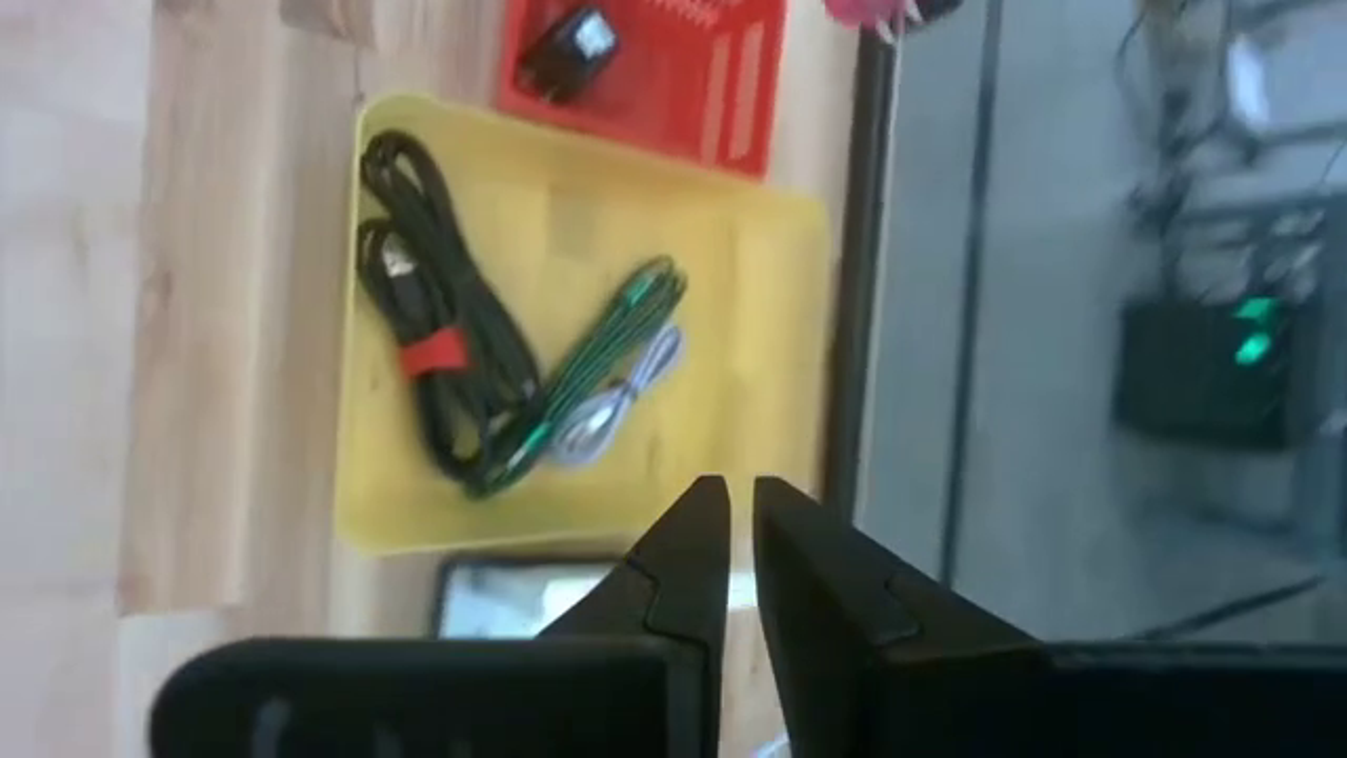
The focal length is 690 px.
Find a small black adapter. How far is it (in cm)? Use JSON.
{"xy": [571, 49], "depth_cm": 35.4}
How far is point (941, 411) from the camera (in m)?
1.989
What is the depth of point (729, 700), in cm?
47.2
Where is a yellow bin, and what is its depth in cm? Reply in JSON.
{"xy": [790, 340], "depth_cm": 42.0}
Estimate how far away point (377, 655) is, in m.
0.035
